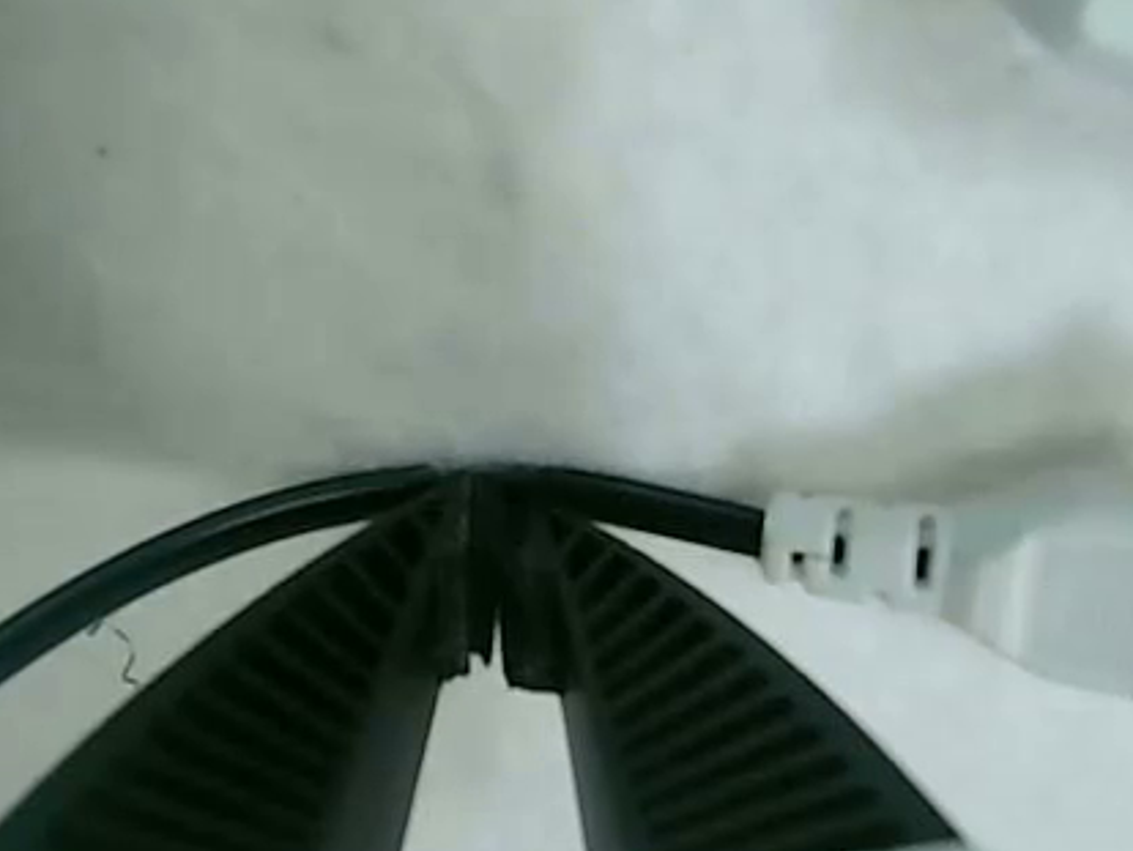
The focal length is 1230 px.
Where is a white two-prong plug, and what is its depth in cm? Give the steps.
Pixel: (1096, 573)
Edges: (1049, 676), (1128, 466)
Size in pixels = √((1128 − 1049)² + (676 − 466)²) = 224 px
Physical size ≈ 2.4 cm
Depth = focal length × physical size ÷ size in pixels = 1230 × 2.4 ÷ 224 = 13.2 cm
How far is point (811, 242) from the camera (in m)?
0.132
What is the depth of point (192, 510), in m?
0.153
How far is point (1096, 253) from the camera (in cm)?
13.2
